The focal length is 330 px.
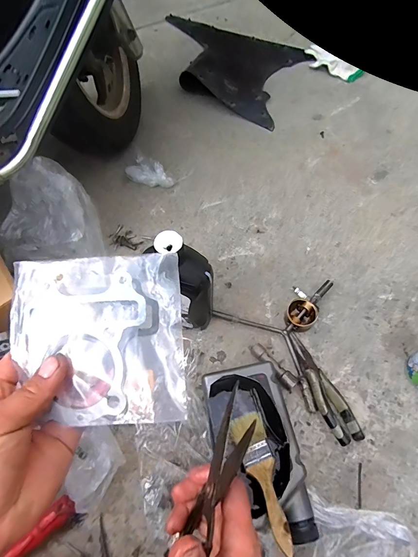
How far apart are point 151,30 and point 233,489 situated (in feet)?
4.332

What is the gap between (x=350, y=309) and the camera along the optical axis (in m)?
0.614

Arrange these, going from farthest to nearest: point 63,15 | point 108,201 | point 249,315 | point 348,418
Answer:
1. point 108,201
2. point 249,315
3. point 348,418
4. point 63,15

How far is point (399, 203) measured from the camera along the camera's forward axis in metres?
0.729

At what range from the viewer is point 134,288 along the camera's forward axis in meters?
0.277

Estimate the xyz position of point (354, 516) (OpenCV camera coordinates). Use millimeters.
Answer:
(190, 313, 435)

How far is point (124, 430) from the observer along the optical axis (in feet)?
1.688

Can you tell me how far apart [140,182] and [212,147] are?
208 millimetres

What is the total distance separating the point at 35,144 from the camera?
0.477 m

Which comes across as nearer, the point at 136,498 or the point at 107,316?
the point at 107,316

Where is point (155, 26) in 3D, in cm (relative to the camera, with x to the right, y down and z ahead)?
(-18.1, -85.7, 112.7)

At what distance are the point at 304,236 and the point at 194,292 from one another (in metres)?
0.333

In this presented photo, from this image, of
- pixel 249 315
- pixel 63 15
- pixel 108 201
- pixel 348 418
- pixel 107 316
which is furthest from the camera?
pixel 108 201

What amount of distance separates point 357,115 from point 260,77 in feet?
0.958

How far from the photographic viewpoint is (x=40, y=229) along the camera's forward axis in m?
0.612

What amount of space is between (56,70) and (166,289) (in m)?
0.364

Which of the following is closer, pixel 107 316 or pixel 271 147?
pixel 107 316

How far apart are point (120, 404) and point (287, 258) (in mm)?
484

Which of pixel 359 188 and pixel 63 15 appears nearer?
pixel 63 15

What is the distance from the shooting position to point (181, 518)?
0.304 m

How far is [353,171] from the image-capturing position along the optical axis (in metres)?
0.783

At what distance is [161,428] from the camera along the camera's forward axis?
51.0 cm

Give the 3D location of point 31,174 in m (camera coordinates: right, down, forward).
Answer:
(-0.289, -0.170, 0.540)
